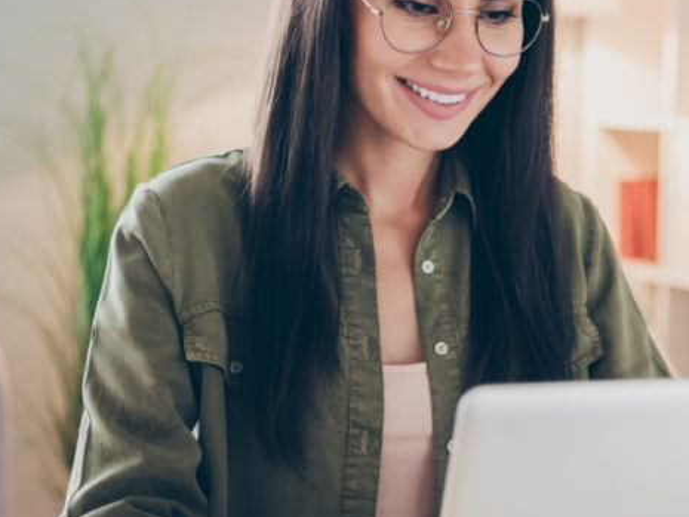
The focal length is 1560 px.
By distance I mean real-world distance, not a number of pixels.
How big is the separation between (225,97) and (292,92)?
246cm

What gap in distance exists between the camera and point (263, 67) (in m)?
1.48

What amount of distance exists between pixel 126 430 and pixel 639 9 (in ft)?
10.3

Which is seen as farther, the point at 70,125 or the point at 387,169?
the point at 70,125

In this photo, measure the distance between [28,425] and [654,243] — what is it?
1.61 m

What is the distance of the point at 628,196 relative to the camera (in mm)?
4006

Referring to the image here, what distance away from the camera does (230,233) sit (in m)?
1.39

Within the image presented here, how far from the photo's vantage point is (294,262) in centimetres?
138

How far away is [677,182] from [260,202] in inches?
99.7

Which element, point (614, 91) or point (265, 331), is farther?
point (614, 91)

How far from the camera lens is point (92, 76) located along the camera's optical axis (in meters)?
3.67

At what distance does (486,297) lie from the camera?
148cm

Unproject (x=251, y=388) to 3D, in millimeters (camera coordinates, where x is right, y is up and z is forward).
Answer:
(-80, -113, 1359)

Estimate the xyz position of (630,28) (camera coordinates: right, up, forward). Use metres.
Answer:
(0.77, 0.62, 4.14)

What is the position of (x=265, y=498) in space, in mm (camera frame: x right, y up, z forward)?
(-70, -214, 1400)

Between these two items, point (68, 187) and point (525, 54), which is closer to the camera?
point (525, 54)

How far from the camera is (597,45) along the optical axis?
4.23 meters

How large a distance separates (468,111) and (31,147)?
2416 mm

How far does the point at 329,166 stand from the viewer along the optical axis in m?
1.42

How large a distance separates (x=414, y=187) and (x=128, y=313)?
0.33 m

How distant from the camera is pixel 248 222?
1.40m
